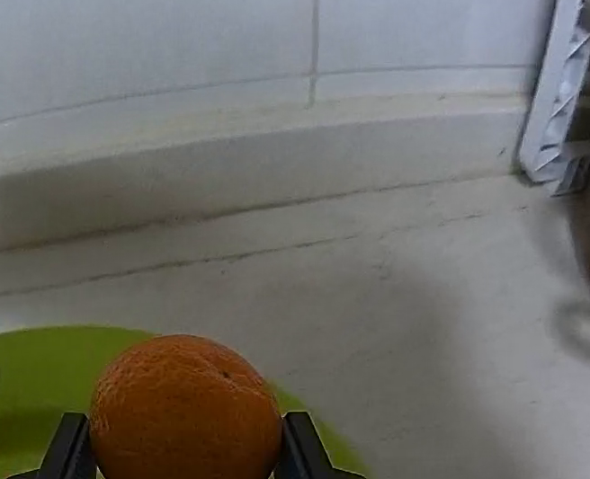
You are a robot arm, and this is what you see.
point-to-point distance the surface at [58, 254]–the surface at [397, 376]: 0.162 m
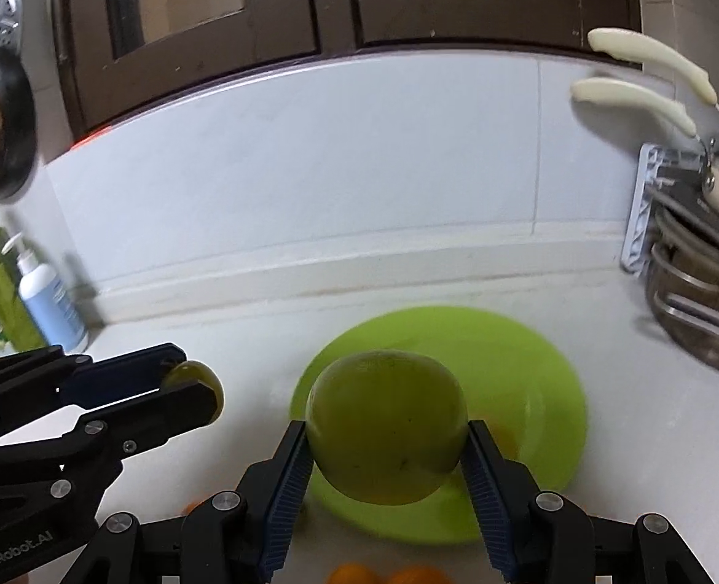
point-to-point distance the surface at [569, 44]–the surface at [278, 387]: 0.491 m
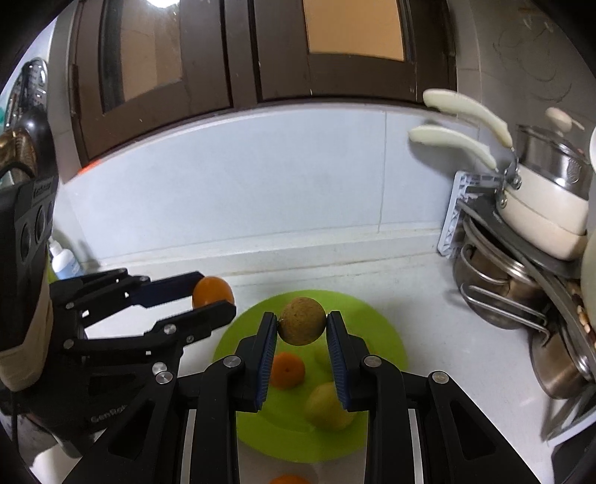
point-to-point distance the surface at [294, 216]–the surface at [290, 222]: 0.013 m
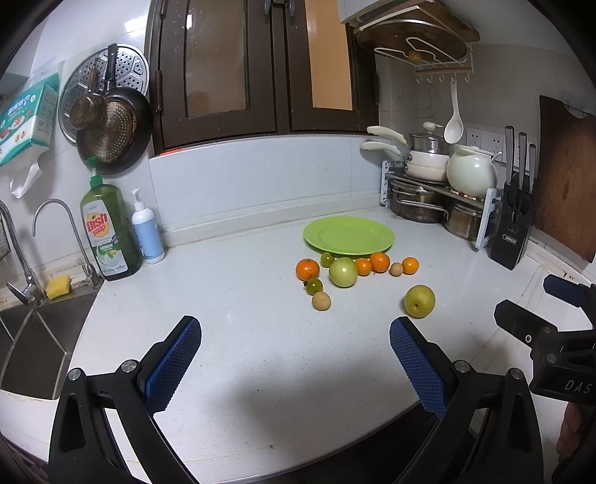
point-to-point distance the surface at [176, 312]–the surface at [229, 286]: 0.109 m
